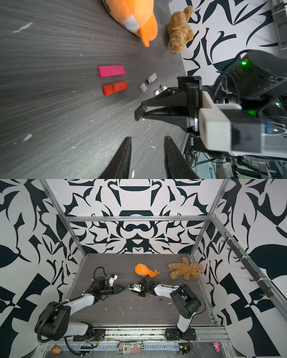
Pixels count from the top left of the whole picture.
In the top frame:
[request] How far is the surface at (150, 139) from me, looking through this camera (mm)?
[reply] Close to 259 mm.
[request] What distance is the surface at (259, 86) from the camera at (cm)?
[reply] 14.7 cm.
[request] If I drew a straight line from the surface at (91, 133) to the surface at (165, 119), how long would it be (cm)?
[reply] About 11.8 cm apart.
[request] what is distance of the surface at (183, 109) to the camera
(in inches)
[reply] Around 7.0 in.
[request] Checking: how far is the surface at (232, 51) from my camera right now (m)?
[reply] Approximately 0.570 m.
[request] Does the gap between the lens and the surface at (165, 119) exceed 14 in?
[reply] No.
